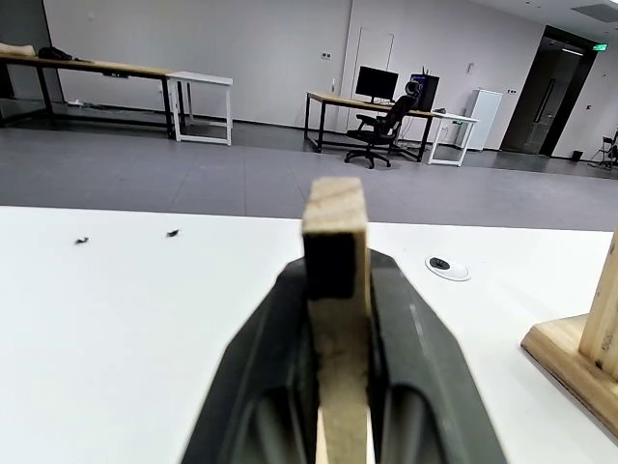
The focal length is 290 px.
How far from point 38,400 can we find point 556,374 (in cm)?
43.4

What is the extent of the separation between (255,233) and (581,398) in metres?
0.41

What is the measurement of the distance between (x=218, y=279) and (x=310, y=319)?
0.995ft

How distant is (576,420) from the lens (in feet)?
0.82

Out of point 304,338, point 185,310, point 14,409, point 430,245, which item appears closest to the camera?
point 304,338

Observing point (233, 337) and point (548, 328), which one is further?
point (548, 328)

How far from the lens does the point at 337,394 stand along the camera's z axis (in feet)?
0.25

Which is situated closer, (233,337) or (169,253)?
(233,337)

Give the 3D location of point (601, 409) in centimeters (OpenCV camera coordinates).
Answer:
(23.9, 13.9, 24.3)

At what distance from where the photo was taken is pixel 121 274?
32.6 centimetres

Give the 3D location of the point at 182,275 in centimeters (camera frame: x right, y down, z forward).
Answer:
(-16.1, 3.4, 34.0)

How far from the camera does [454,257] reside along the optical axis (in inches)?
18.73

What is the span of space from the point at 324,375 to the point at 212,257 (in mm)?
337

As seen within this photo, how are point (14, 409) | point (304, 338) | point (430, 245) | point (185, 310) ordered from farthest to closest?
point (430, 245) > point (185, 310) > point (14, 409) > point (304, 338)

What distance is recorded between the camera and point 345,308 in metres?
0.06

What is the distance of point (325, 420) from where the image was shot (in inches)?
3.28

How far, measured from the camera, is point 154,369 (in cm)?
23.4

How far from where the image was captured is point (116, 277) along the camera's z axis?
0.32 metres

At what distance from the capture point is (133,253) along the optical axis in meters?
0.36

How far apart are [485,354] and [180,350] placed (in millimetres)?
299

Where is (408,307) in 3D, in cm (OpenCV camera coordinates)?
(2.0, 1.4, 6.5)

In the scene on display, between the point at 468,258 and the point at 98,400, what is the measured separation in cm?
49.3
